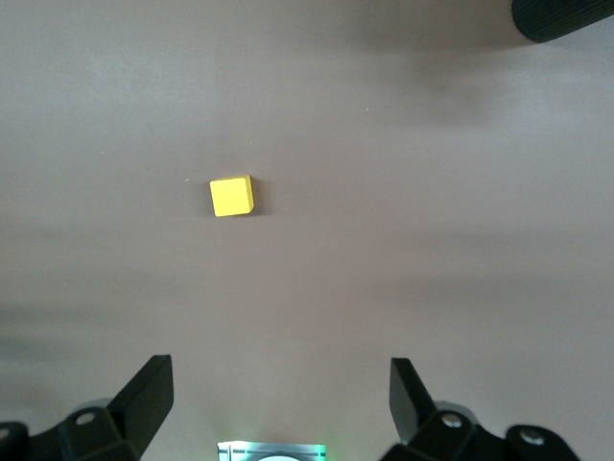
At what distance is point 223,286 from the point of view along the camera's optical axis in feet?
1.955

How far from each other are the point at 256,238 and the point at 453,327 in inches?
13.82

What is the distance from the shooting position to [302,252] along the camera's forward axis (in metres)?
0.580

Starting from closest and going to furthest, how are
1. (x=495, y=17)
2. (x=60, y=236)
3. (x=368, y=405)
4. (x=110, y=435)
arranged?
1. (x=110, y=435)
2. (x=495, y=17)
3. (x=60, y=236)
4. (x=368, y=405)

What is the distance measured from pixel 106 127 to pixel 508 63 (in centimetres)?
58.1

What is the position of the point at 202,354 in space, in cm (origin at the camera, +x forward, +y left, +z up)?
(62.5, 18.0, -20.7)

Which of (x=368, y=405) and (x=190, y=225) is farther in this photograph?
(x=368, y=405)

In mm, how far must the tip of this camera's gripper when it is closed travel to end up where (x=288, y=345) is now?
474

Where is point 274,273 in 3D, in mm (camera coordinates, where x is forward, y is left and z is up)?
(589, 55, -65)

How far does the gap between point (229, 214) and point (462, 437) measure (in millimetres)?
460

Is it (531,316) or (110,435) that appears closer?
(110,435)

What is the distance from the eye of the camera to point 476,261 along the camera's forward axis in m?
0.581

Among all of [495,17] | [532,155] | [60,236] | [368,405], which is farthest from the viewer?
[368,405]

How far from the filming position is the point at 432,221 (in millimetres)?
567

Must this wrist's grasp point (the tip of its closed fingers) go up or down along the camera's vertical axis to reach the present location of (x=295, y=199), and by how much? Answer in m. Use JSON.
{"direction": "up", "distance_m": 0.109}

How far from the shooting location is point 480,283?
0.589 m

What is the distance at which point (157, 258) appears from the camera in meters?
0.586

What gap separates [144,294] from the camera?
601 mm

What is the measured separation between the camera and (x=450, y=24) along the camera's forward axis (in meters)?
0.502

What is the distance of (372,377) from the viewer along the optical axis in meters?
0.631

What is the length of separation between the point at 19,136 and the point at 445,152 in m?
0.628

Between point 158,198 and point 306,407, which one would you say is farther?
point 306,407

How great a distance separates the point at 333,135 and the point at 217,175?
181 millimetres

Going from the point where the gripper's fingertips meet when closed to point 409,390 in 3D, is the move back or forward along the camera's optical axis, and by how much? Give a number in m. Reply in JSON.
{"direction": "back", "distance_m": 0.043}

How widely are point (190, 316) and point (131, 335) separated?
0.108 meters

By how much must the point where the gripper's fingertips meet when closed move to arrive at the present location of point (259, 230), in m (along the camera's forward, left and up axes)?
(0.410, 0.066, 0.063)

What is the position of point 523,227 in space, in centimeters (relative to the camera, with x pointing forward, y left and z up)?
(56.7, -32.9, 0.7)
